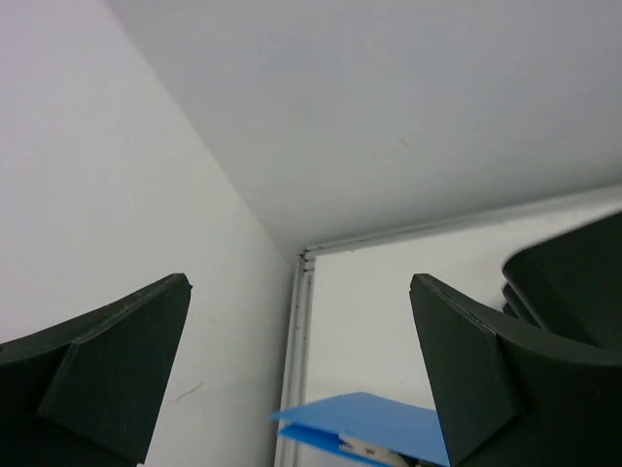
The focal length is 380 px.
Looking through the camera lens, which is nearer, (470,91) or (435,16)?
(435,16)

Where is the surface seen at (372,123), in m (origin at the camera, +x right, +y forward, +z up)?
(0.110, 0.703, 0.213)

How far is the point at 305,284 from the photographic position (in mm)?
879

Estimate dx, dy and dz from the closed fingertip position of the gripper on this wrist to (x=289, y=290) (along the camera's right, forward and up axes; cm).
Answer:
(-5.6, 82.4, -11.6)

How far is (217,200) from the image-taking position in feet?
2.52

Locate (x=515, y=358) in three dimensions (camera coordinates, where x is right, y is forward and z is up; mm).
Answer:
(39, 72, -23)

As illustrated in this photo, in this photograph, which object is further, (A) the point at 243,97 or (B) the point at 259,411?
(B) the point at 259,411

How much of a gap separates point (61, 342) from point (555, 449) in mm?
96

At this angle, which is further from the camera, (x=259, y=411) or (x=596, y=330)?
(x=259, y=411)

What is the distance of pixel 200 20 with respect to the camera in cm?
58.9

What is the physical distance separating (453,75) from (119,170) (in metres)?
0.55

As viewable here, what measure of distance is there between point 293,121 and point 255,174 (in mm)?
156

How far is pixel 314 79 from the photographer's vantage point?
25.51 inches

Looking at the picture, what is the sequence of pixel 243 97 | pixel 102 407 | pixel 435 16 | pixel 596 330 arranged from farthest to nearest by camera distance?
1. pixel 243 97
2. pixel 435 16
3. pixel 596 330
4. pixel 102 407

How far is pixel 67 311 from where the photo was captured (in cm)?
44.5

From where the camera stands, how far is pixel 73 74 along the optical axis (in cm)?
50.9

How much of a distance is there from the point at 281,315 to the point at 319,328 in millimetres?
165

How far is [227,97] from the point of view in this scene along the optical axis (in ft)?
2.24

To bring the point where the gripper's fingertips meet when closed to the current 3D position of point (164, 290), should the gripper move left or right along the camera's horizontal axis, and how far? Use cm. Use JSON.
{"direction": "left", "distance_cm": 4.3}

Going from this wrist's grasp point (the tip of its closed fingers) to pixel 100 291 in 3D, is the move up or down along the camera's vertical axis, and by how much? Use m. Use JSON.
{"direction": "down", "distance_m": 0.052}

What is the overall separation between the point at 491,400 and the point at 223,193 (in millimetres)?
756

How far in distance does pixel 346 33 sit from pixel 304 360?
1.928ft

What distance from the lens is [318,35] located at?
0.59 metres

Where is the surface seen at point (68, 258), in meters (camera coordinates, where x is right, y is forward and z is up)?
(-0.298, 0.458, -0.024)

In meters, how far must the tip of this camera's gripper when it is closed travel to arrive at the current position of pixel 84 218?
0.45

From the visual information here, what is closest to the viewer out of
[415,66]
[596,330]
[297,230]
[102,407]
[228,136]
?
[102,407]

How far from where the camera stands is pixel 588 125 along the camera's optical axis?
67.4cm
